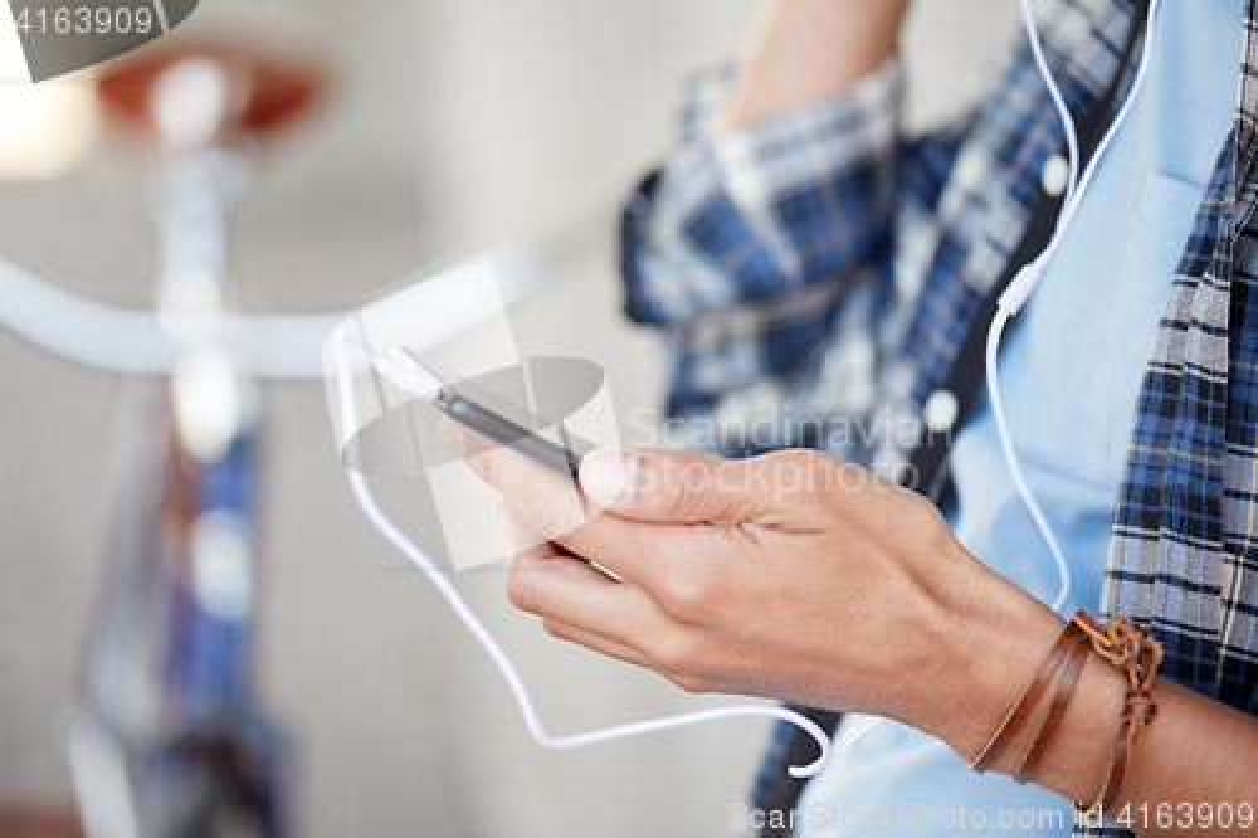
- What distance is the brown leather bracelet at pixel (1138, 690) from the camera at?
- 11.5 in
